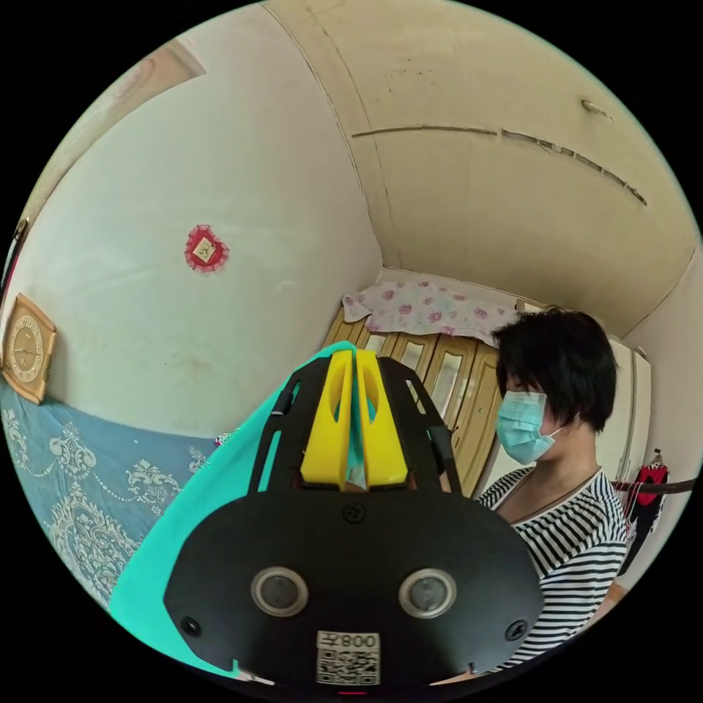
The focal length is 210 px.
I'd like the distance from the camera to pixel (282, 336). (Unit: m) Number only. 2.45
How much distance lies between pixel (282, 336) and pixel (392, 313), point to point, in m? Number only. 1.61
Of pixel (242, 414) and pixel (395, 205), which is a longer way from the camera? pixel (395, 205)
